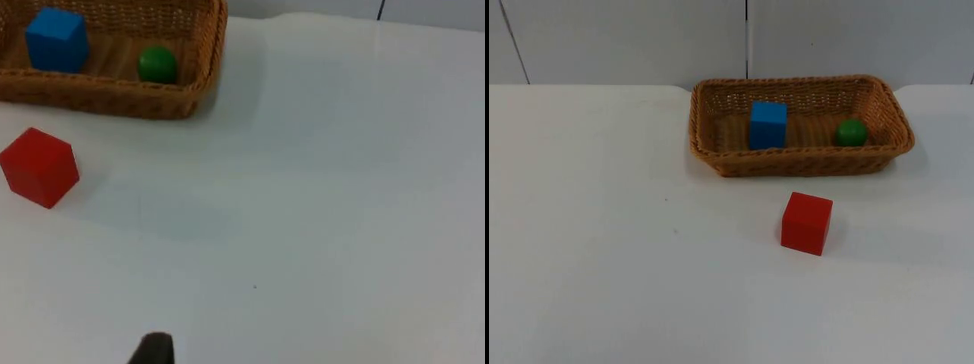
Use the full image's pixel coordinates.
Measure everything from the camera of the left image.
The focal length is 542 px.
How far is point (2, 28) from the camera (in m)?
0.68
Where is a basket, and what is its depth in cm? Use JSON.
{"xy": [93, 100], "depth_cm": 58.4}
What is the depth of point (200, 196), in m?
0.53
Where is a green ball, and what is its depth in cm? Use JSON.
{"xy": [156, 64], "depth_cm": 59.1}
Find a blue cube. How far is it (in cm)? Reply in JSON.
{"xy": [55, 39], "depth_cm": 59.2}
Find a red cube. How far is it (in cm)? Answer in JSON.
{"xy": [37, 167], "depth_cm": 48.7}
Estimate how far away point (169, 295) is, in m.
0.46
